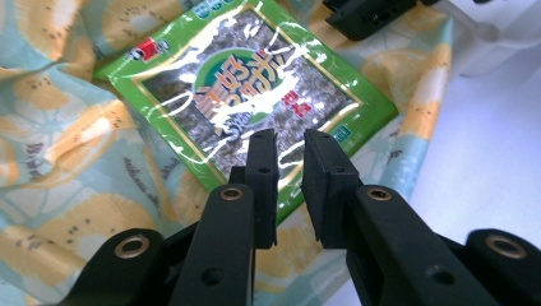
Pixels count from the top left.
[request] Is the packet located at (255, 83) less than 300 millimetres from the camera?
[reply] yep
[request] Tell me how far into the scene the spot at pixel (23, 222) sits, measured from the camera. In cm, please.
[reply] 11.2 centimetres
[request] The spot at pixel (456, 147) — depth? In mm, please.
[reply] 168 millimetres
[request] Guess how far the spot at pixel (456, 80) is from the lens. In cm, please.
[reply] 18.2 centimetres
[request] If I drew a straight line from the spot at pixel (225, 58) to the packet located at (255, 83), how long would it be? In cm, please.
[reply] 2.4 centimetres
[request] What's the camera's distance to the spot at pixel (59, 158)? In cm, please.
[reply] 12.5 centimetres
